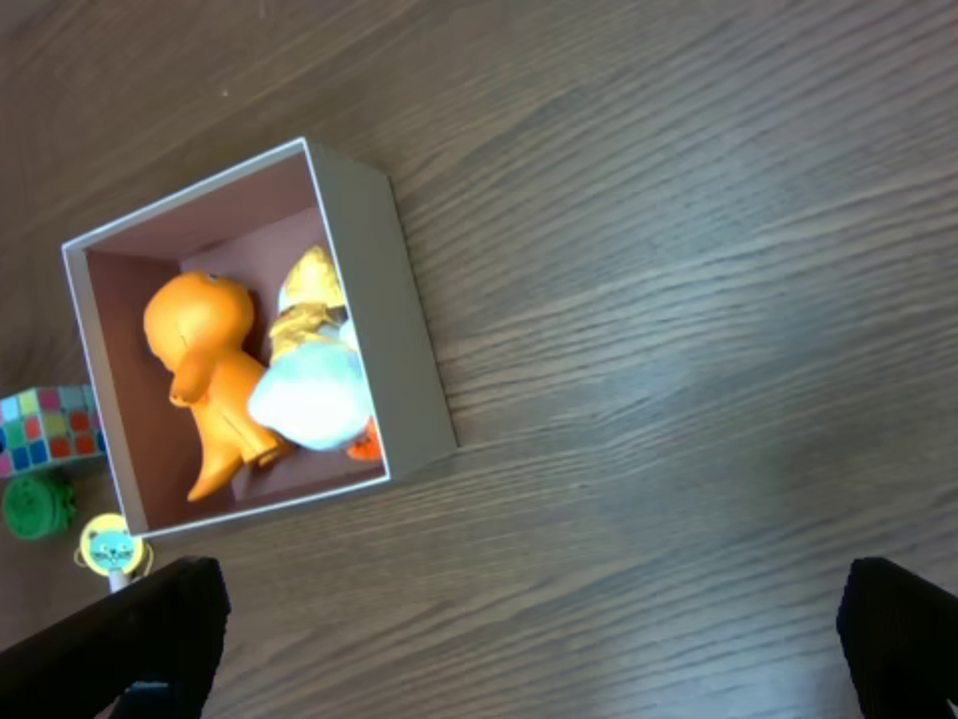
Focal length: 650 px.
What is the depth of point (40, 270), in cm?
53.8
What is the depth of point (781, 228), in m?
0.359
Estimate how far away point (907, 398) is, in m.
0.343
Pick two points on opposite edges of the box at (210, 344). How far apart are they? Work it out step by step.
True size ≈ 20.9 cm
Opposite edges: (90, 375), (413, 292)
Size in the image = √((413 − 90)² + (375 − 292)²) = 333 px
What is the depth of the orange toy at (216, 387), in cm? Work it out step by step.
True size ≈ 13.2 cm
Opposite edges: (187, 274), (237, 468)
Size in the image = √((237 − 187)² + (468 − 274)²) = 200 px
Distance = focal length × true size ÷ size in the image = 650 × 13.2 ÷ 200 = 42.9 cm
